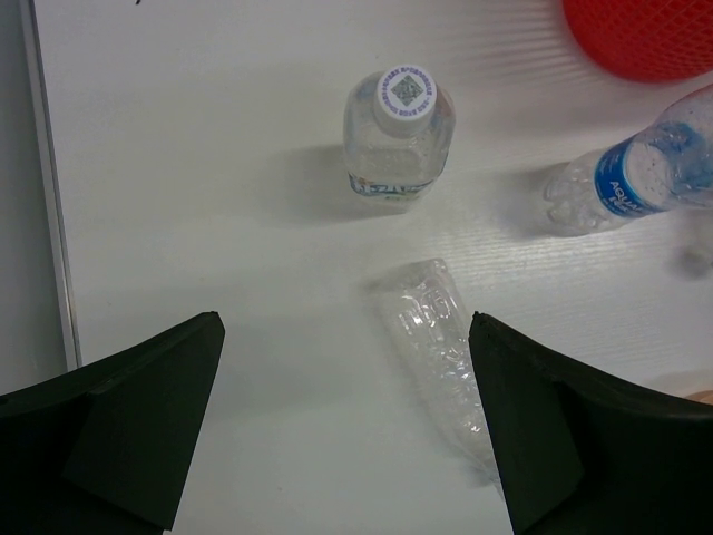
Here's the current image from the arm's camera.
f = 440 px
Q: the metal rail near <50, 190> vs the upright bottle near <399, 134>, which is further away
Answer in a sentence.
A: For the metal rail near <50, 190> versus the upright bottle near <399, 134>, the deeper object is the metal rail.
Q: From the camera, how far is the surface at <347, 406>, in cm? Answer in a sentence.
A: The camera is separated from the surface at <347, 406> by 39.7 cm.
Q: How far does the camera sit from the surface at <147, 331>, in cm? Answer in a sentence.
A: The surface at <147, 331> has a depth from the camera of 40.2 cm.
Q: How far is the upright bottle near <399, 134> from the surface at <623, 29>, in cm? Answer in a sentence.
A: The distance of the upright bottle near <399, 134> from the surface at <623, 29> is about 25.0 cm.
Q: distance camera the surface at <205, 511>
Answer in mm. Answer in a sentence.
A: Measured from the camera, the surface at <205, 511> is 399 mm away.
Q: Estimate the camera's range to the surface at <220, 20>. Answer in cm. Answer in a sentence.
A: In camera coordinates, the surface at <220, 20> has a depth of 40.6 cm.
